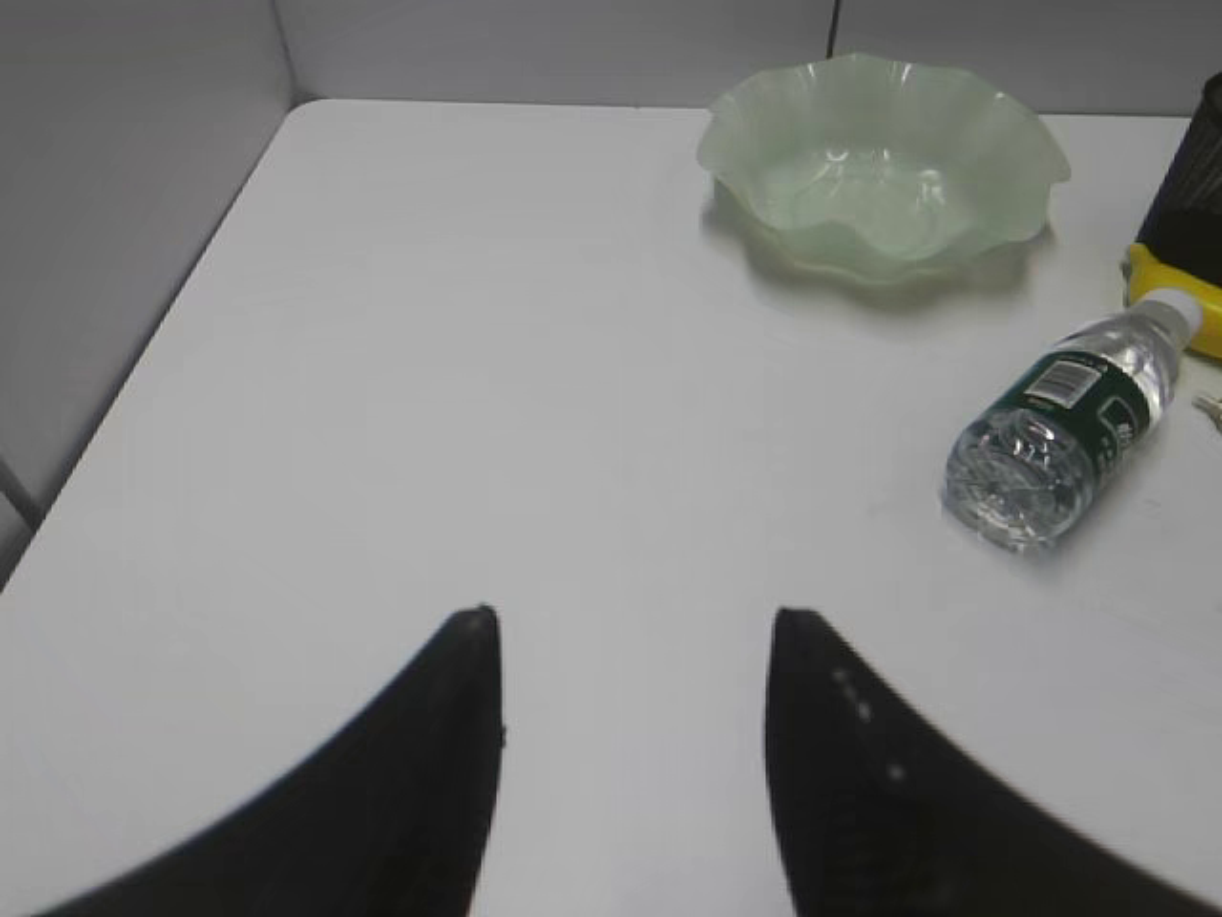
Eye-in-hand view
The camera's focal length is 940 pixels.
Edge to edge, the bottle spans 5 cm.
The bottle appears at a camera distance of 40 cm.
